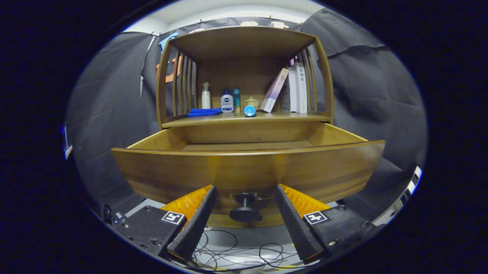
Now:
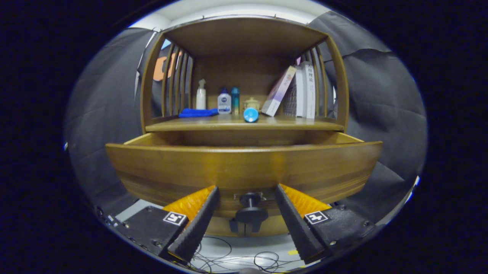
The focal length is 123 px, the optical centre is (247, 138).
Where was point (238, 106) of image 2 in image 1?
[239, 105]
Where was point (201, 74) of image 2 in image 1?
[204, 77]
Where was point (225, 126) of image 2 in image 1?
[230, 120]
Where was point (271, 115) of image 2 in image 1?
[268, 112]
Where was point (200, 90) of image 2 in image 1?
[205, 91]
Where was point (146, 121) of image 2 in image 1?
[162, 119]
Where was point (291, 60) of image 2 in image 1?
[285, 61]
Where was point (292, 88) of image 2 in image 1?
[286, 87]
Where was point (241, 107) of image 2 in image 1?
[242, 106]
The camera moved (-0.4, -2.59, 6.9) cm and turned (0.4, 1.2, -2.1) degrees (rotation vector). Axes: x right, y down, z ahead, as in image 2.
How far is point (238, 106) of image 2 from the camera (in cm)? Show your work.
Same point in image 1: (239, 105)
Lens distortion: too large to triangulate
Estimated depth: about 56.7 cm
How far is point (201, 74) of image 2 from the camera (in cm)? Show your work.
Same point in image 1: (204, 77)
Lens distortion: too large to triangulate
Estimated depth: about 50.8 cm
